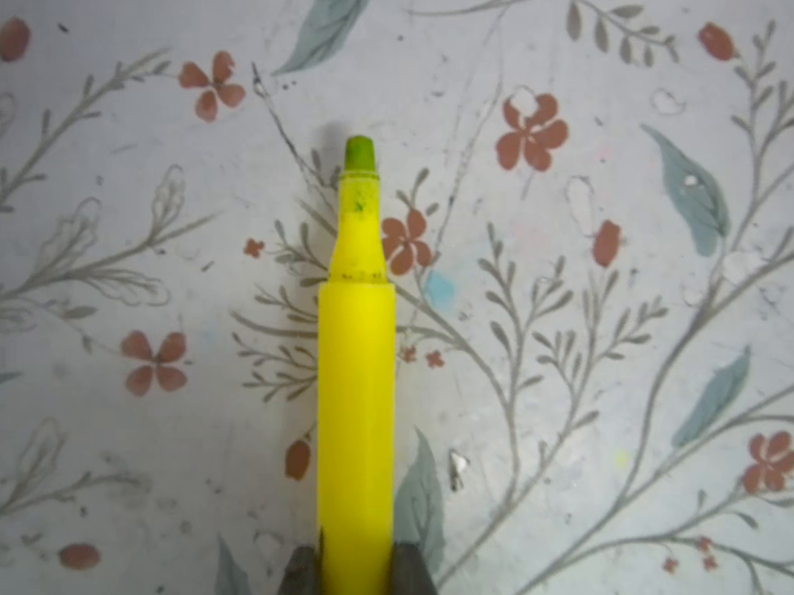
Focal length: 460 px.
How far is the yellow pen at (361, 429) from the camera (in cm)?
8.5
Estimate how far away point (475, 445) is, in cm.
10.4
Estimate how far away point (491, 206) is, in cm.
10.1
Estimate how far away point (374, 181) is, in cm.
8.7
